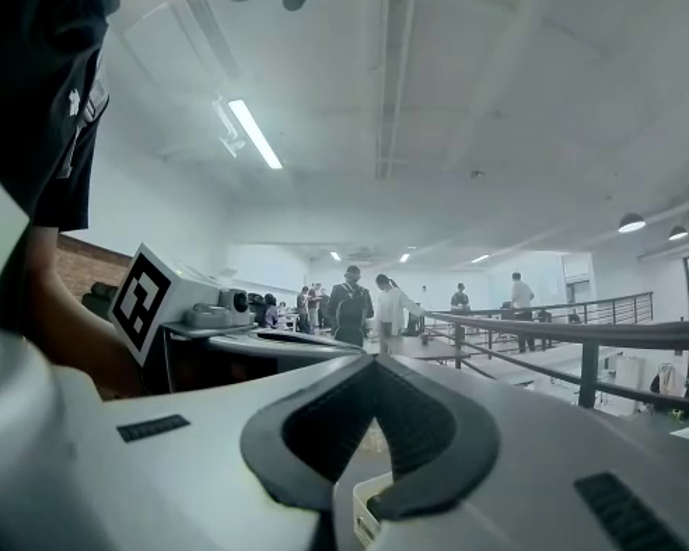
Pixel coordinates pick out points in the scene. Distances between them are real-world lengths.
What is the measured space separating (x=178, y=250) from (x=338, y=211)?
2.657m

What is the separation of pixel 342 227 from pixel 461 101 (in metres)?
2.599

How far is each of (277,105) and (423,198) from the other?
2659 millimetres

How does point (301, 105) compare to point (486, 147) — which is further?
point (486, 147)

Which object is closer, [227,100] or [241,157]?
[227,100]

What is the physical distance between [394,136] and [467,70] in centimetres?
125.9

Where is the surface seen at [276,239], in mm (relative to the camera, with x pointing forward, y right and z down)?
(3731, -1214, -630)

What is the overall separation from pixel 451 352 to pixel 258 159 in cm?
380.3

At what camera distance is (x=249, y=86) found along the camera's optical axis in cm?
187.4

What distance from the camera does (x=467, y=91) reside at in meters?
1.757

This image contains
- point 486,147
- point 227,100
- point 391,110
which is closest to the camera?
point 227,100

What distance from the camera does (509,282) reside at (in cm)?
396.4

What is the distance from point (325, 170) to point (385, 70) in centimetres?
202.4

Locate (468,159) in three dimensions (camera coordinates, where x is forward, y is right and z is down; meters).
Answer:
(2.887, 2.047, -1.952)

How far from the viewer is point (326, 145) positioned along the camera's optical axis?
2889 mm

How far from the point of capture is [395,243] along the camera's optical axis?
11.415 feet

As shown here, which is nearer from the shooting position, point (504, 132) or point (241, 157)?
point (504, 132)

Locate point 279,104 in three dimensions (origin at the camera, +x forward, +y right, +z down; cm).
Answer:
(216.9, -88.4, -208.5)

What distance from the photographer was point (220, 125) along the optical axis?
7.448 ft

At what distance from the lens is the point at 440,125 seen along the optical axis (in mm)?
2346

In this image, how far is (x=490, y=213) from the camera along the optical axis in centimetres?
318.5

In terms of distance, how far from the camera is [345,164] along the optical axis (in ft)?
10.819

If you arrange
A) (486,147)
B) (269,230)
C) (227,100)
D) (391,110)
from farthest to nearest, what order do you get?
1. (269,230)
2. (486,147)
3. (391,110)
4. (227,100)
